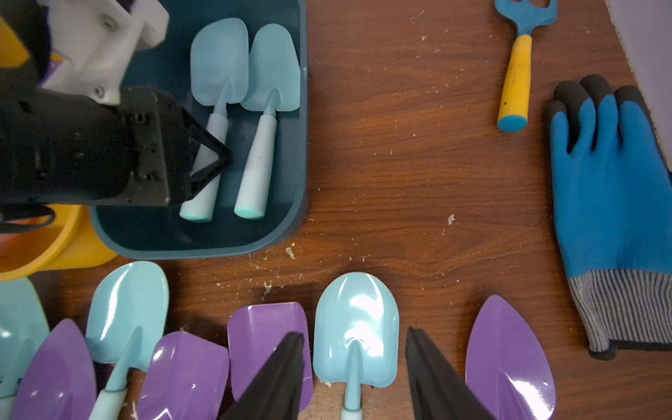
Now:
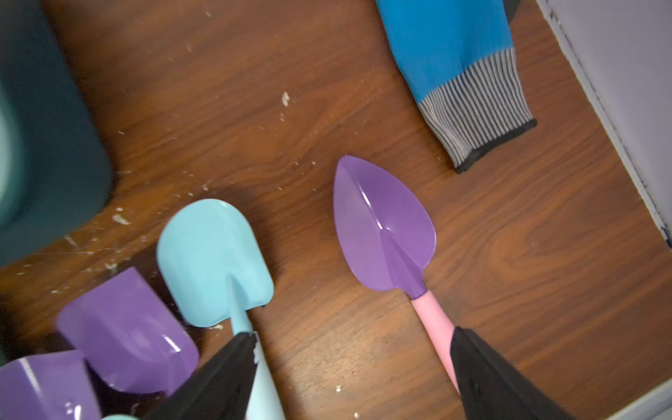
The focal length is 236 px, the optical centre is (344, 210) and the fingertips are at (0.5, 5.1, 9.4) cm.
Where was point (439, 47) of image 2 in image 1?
[599, 238]
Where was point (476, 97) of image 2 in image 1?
[627, 297]
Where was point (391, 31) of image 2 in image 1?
[559, 206]
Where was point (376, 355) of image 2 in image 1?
out of view
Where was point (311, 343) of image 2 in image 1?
out of view
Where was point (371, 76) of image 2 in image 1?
[527, 232]
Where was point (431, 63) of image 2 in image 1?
[589, 248]
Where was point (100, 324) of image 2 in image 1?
[250, 336]
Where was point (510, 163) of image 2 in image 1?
[643, 369]
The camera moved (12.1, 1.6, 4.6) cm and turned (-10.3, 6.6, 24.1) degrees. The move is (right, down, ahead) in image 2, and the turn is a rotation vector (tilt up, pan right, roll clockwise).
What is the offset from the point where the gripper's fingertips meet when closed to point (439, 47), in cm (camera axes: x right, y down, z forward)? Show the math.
Same point in image 1: (599, 238)
Lens distortion: small
Without the rotation = (599, 238) rotated by (10.3, -6.6, -24.1) degrees = (536, 103)
Shift in x = 536 - 439 = 97 px
Pixels from centre = 536 - 344 = 192 px
Depth = (focal length * move right - pixels from centre * move ahead) / shift = (236 * 12.1 - 192 * 4.6) / 97 = (2855.6 - 883.2) / 97 = 1972.4 / 97 = 20.3 cm
Right of the camera: about 8.2 cm
Down from the camera: about -13.0 cm
Offset = (right, down, depth) - fingertips = (8.2, -13.0, 20.3) - (0.5, 5.1, 9.4) = (7.7, -18.1, 10.9) cm
Between the fingers? no
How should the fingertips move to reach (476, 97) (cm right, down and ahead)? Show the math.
Same point in image 1: (627, 297)
Lens distortion: small
Without the rotation = (627, 297) rotated by (10.3, -6.6, -24.1) degrees = (569, 144)
Shift in x = 569 - 476 = 93 px
Pixels from centre = 569 - 344 = 225 px
Depth = (focal length * move right - pixels from centre * move ahead) / shift = (236 * 12.1 - 225 * 4.6) / 93 = (2855.6 - 1035) / 93 = 1820.6 / 93 = 19.6 cm
Right of the camera: about 11.0 cm
Down from the camera: about -8.8 cm
Offset = (right, down, depth) - fingertips = (11.0, -8.8, 19.6) - (0.5, 5.1, 9.4) = (10.5, -13.9, 10.2) cm
Between the fingers? no
